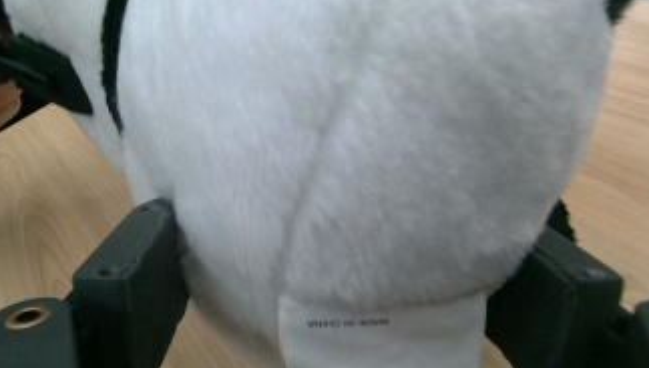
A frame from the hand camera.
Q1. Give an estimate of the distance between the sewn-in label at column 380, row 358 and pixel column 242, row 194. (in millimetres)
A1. 42 mm

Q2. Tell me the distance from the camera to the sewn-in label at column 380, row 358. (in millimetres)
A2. 76 mm

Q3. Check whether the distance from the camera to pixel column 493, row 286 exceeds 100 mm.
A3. no

